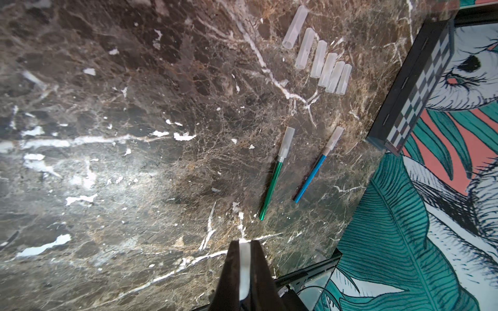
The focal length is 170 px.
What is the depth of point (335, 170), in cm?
36.9
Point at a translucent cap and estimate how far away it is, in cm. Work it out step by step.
Location: (289, 132)
Opposite edges: (281, 157), (290, 127)
Size in the image = √((290 - 281)² + (157 - 127)²) = 31 px
Physical size ≈ 4.1 cm
Depth = focal length · physical size / size in the image = 170 · 4.1 / 31 = 22.5 cm
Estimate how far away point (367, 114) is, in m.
0.364
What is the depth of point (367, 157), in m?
0.439
